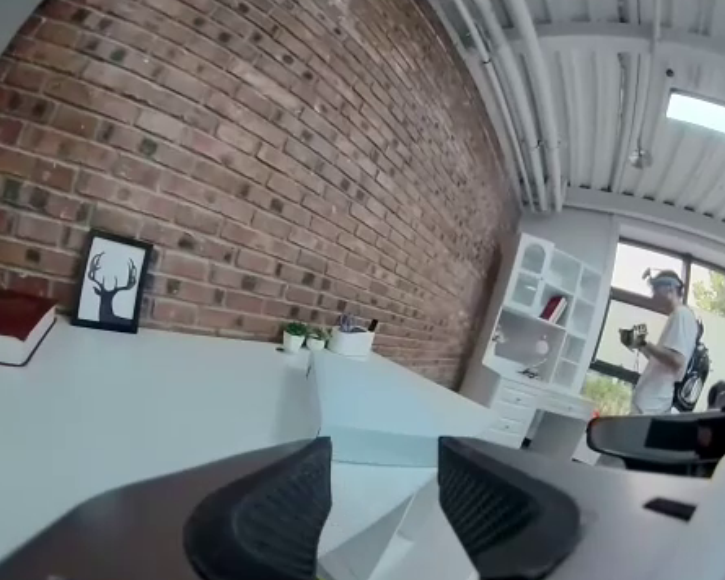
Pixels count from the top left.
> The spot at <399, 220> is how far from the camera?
110.7 centimetres.
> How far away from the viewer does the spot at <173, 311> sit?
56.2 centimetres.
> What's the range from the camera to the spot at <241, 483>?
5.2 centimetres.
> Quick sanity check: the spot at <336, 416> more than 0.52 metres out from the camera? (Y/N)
N.
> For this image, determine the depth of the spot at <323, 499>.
8.2 centimetres.
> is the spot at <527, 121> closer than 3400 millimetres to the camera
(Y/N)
Y.
